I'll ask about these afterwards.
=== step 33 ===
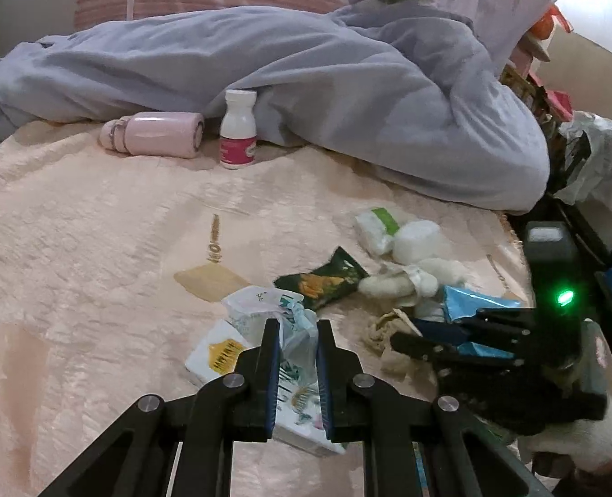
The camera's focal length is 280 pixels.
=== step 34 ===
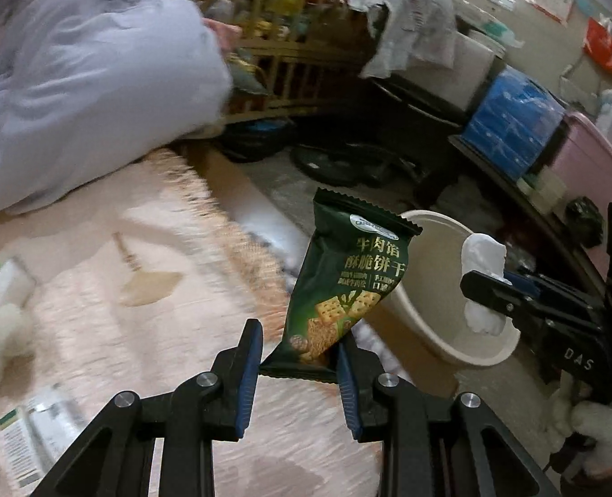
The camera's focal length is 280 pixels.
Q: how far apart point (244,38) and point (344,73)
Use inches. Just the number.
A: 22.5
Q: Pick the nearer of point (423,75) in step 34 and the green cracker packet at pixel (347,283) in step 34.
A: green cracker packet at pixel (347,283) in step 34
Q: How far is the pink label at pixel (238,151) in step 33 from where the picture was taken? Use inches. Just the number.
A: 13.7
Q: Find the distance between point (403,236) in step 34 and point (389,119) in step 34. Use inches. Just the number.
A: 55.0
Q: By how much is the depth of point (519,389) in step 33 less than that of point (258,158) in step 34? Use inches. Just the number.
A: 41.4
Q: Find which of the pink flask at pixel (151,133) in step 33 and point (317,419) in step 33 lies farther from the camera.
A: pink flask at pixel (151,133) in step 33
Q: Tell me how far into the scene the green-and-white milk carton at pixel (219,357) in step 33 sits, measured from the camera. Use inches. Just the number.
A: 6.5
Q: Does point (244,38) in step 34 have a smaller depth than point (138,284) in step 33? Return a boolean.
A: False
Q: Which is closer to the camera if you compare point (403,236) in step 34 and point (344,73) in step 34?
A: point (403,236) in step 34
